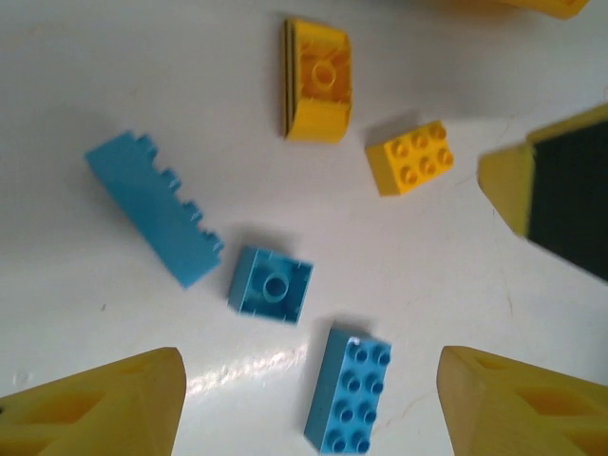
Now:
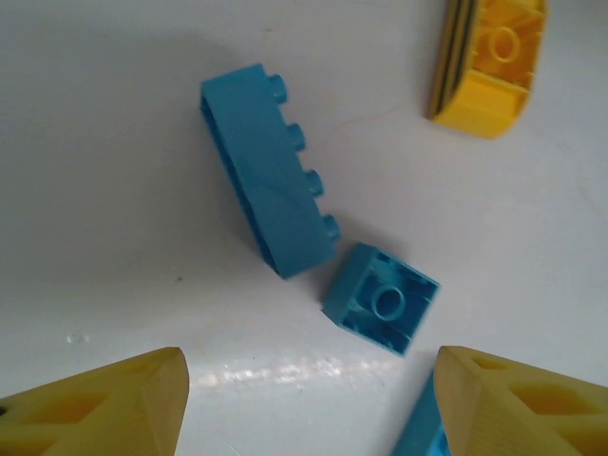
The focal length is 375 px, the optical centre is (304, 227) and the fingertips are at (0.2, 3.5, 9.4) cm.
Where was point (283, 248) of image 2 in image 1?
[180, 265]
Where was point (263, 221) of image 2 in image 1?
[157, 250]
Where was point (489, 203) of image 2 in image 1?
[346, 192]
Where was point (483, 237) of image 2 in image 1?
[344, 219]
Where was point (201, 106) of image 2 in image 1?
[90, 170]
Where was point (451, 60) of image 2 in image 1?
[288, 91]
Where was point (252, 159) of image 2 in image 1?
[138, 205]
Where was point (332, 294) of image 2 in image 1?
[234, 289]
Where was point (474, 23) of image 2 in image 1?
[297, 64]
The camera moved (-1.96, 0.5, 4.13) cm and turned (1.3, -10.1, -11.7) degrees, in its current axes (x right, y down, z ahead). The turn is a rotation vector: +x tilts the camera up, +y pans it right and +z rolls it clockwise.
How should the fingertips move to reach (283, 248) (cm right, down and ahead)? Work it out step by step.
Match in image 1: (180, 265)
Lens distortion: small
Without the rotation = (180, 265) rotated by (-1.3, 10.1, 11.7) degrees = (244, 253)
Disparity in x = 244 - 283 = -39 px
Pixels from centre = 244 - 304 = -60 px
Depth = (focal length × move right - pixels from centre × move ahead) / disparity = (375 × (-1.96) - (-60) × 4.13) / (-39) = (-735 - (-247.8)) / (-39) = -487.2 / (-39) = 12.5 cm
Right of the camera = (x - centre x) × depth / focal length = (283 - 304) × 12.5 / 375 = -0.7 cm
Down from the camera = (y - centre y) × depth / focal length = (248 - 227) × 12.5 / 375 = 0.7 cm
From the fingertips = (right, down, depth) - fingertips = (-0.7, 0.7, 12.5) - (0.2, 3.5, 9.4) = (-0.9, -2.8, 3.1) cm
Is that point where the fingertips would close? no
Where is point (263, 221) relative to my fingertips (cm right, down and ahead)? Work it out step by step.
Match in image 1: (157, 250)
Lens distortion: small
Without the rotation = (157, 250) rotated by (-1.3, 10.1, 11.7) degrees = (226, 235)
Disparity in x = 226 - 263 = -37 px
Pixels from centre = 226 - 304 = -78 px
Depth = (focal length × move right - pixels from centre × move ahead) / disparity = (375 × (-1.96) - (-78) × 4.13) / (-37) = (-735 - (-322.14)) / (-37) = -412.86 / (-37) = 11.2 cm
Right of the camera = (x - centre x) × depth / focal length = (263 - 304) × 11.2 / 375 = -1.2 cm
Down from the camera = (y - centre y) × depth / focal length = (221 - 227) × 11.2 / 375 = -0.2 cm
From the fingertips = (right, down, depth) - fingertips = (-1.2, -0.2, 11.2) - (0.2, 3.5, 9.4) = (-1.4, -3.7, 1.8) cm
Is that point where the fingertips would close? no
